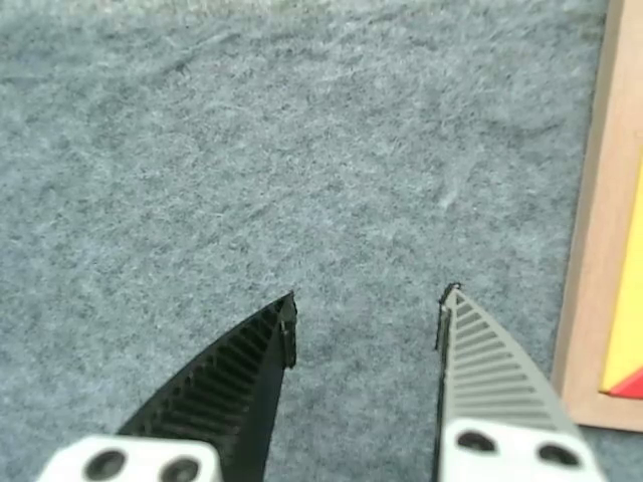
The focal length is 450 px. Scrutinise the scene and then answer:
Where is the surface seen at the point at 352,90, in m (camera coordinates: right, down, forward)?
(0.009, -0.043, 0.130)

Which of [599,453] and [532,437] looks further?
[599,453]

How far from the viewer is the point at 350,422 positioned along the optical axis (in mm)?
143

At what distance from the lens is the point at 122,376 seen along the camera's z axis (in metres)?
0.15

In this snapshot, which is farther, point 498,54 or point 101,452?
point 498,54

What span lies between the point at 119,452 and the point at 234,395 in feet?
0.08

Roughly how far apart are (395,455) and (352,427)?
0.053 feet

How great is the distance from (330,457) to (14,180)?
0.13 metres

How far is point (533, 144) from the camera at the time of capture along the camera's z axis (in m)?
0.13

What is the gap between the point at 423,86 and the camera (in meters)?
0.13

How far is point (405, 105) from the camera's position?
0.13m

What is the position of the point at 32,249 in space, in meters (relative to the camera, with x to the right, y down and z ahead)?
(-0.092, 0.003, 0.145)

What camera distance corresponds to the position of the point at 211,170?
13.7 centimetres

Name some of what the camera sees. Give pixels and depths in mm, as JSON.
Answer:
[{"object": "grey carpet", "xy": [252, 151], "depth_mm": 135}]

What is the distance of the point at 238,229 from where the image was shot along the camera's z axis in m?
0.14

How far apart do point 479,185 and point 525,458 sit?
0.08 meters

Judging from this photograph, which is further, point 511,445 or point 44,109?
point 44,109

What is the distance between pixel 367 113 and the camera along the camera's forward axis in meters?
0.13
